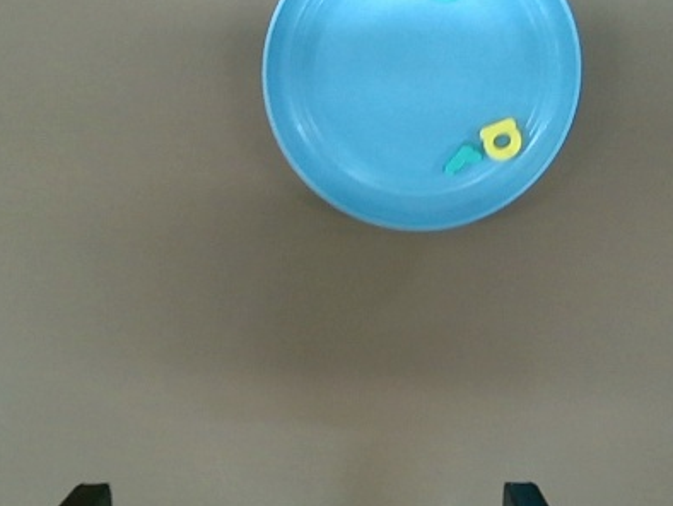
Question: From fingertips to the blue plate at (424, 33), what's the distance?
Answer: 32.5 centimetres

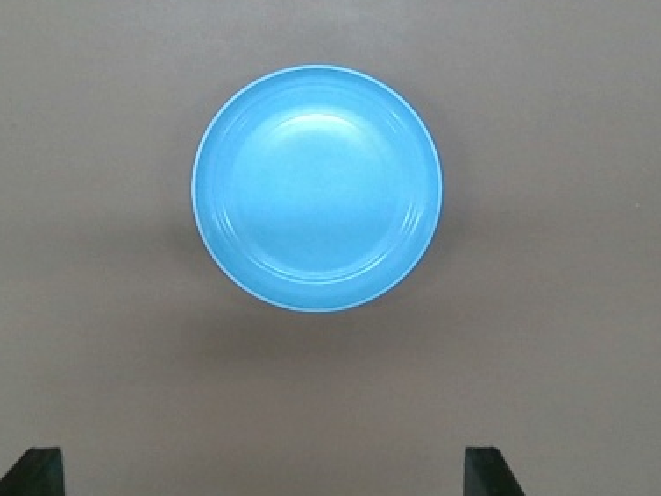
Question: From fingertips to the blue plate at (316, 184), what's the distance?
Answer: 40.0 centimetres

